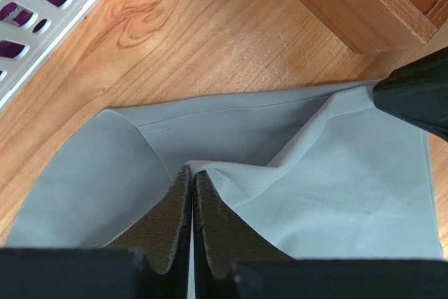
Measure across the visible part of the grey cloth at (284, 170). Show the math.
True span ≈ 16.8 cm
Edges: (45, 170), (430, 170)
Span in the image = 430 - 45 = 385 px
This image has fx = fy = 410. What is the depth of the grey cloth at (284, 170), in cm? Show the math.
Distance from the camera = focal length × true span / span in the image = 410 × 16.8 / 385 = 17.9 cm
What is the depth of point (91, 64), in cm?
16.9
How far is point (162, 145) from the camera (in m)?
0.173
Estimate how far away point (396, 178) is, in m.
0.177
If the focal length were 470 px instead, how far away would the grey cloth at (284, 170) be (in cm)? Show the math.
Distance from the camera = focal length × true span / span in the image = 470 × 16.8 / 385 = 20.5 cm
